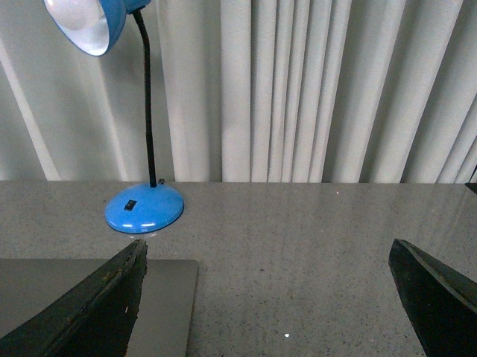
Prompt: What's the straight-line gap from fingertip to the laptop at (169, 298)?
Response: 31.5 centimeters

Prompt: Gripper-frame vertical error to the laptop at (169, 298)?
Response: 24.5 centimeters down

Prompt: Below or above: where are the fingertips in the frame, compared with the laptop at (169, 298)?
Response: above

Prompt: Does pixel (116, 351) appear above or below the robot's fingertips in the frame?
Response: below

